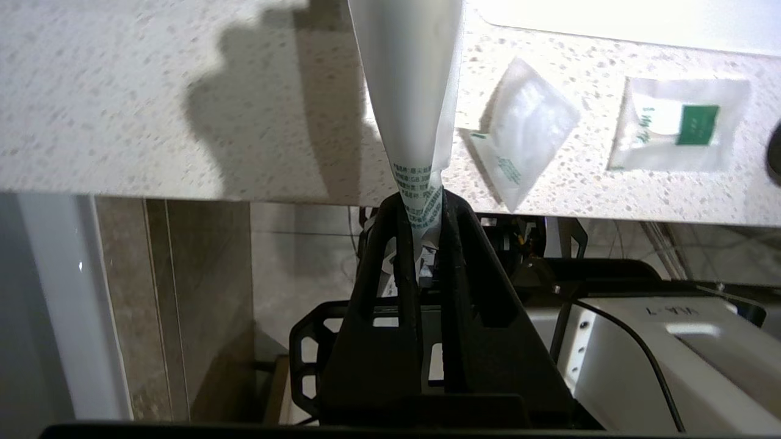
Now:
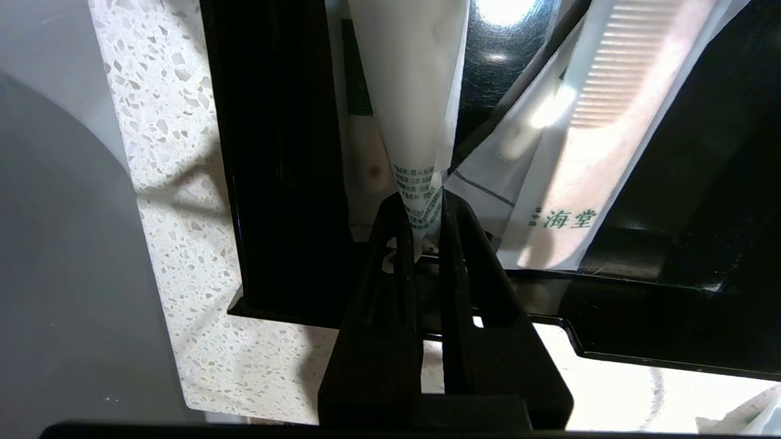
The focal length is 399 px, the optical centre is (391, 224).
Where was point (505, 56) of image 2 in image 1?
out of view
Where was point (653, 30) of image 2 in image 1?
out of view
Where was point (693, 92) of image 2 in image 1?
out of view
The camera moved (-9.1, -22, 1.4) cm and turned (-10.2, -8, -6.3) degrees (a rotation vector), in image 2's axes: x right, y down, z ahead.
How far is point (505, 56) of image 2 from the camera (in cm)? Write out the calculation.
Same point in image 1: out of view, so can't triangulate
Depth by eye ~ 13.0 cm
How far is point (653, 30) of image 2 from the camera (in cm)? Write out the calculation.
Same point in image 1: out of view, so can't triangulate
Depth by eye ~ 10.6 cm
